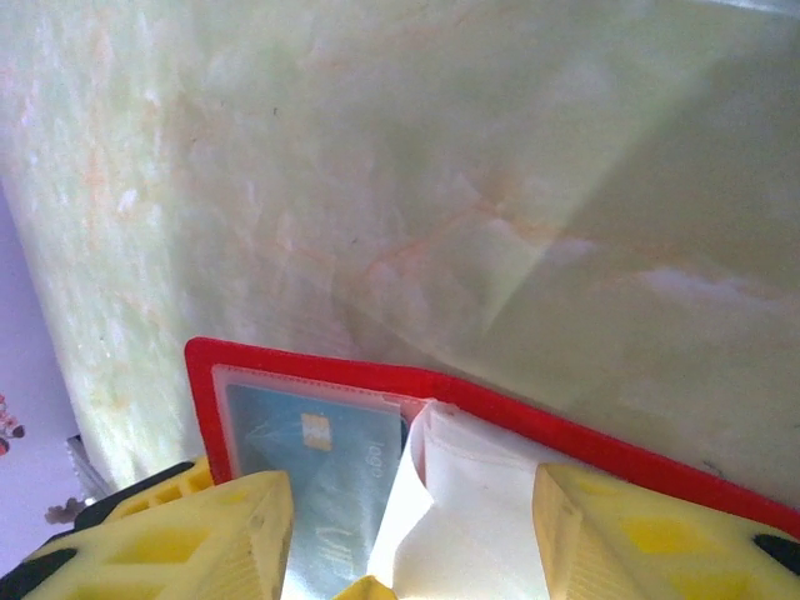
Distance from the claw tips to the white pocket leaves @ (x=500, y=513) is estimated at 0.021 meters.
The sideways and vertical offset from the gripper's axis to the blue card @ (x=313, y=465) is 0.027 meters to the left and 0.026 meters down.
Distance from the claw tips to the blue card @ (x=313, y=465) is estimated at 0.050 meters.
